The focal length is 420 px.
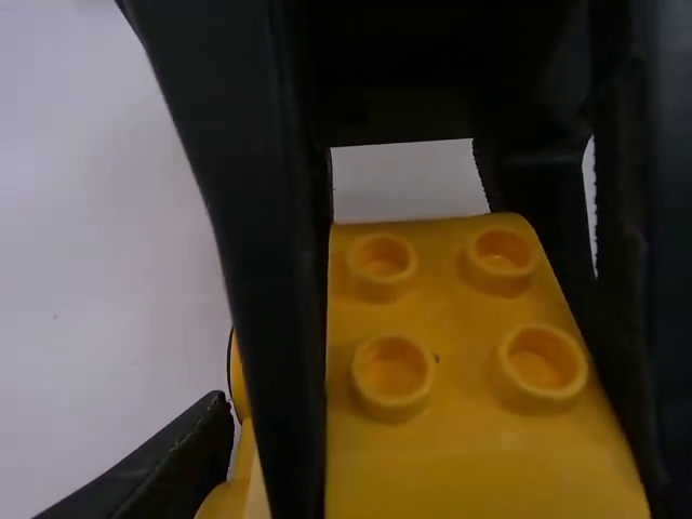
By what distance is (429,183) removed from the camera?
0.518 feet

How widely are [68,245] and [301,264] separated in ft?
0.455

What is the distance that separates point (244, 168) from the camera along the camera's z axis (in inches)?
1.69

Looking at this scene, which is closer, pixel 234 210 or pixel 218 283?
pixel 234 210

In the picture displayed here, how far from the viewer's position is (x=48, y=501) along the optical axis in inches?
3.76

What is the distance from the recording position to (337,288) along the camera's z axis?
0.064 meters

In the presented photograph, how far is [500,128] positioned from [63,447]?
0.125 meters

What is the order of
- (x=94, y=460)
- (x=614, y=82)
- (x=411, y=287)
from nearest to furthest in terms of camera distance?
(x=614, y=82) < (x=411, y=287) < (x=94, y=460)

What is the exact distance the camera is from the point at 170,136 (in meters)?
0.187

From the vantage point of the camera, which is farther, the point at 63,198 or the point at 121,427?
the point at 63,198

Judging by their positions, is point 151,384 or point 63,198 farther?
point 63,198

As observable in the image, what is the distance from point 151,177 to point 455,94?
0.425 feet

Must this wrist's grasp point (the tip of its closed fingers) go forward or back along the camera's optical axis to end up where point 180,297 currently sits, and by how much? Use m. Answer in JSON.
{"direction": "forward", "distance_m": 0.036}

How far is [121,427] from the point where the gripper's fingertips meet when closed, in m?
0.061

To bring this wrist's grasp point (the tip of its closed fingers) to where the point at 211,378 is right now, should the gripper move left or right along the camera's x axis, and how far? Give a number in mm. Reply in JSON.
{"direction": "left", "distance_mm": 39}

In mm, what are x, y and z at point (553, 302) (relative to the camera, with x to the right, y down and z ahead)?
(29, 6, 61)

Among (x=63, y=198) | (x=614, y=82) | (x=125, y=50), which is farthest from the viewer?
(x=125, y=50)

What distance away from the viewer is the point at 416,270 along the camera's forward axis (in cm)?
6.4

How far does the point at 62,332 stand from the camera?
12.4 cm

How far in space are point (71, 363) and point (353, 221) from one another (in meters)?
0.095

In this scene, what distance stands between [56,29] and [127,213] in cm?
20.9

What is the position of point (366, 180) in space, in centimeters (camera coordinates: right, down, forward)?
(0.4, -3.2, 16.1)

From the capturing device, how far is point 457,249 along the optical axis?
0.220ft

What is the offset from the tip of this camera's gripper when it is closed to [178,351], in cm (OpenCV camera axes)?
(-5.0, -1.0, 2.4)

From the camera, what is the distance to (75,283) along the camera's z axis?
0.136m

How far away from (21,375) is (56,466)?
0.032 meters

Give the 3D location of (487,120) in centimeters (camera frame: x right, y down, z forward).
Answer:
(2.6, -2.8, 8.3)
